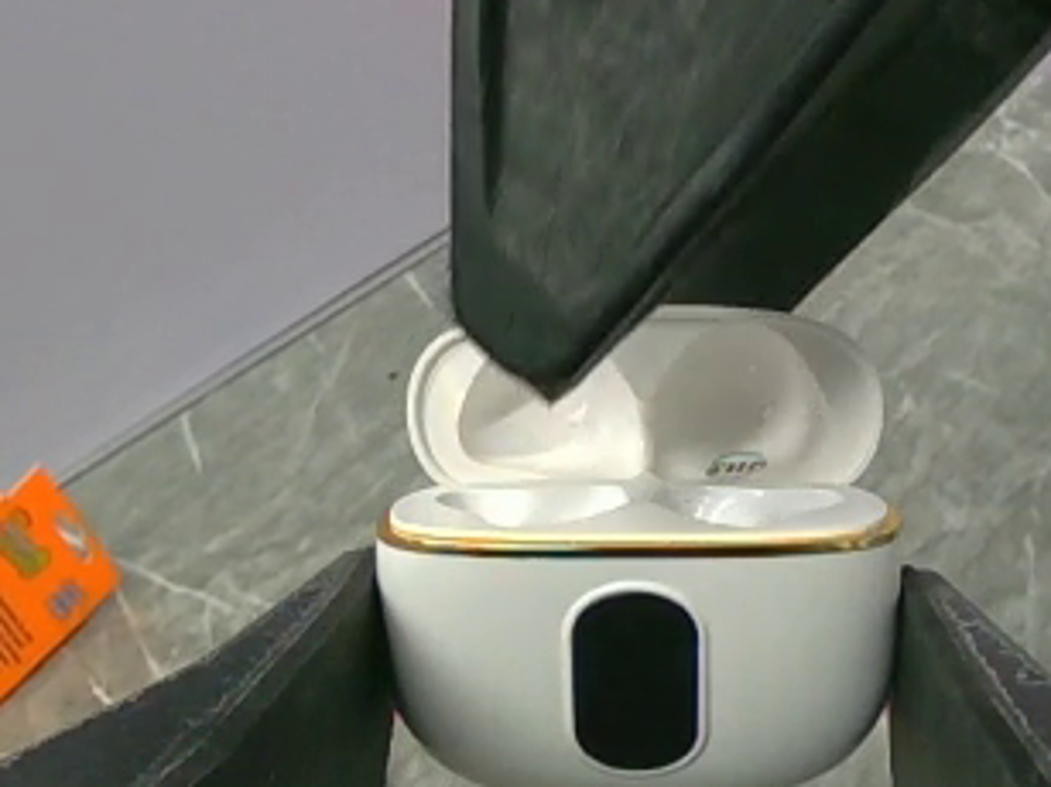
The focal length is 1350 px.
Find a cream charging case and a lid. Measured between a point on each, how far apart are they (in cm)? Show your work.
Cream charging case: at (638, 579), depth ≈ 12.7 cm
Lid: at (717, 395), depth ≈ 15.0 cm
Gap across the image ≈ 2.0 cm
Depth gap = 15.0 - 12.7 = 2.3 cm
Distance = √(gap across the image² + depth gap²) = √(2.0² + 2.3²) = 3.0 cm
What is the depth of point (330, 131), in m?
0.77
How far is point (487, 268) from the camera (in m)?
0.12
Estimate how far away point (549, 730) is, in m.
0.13
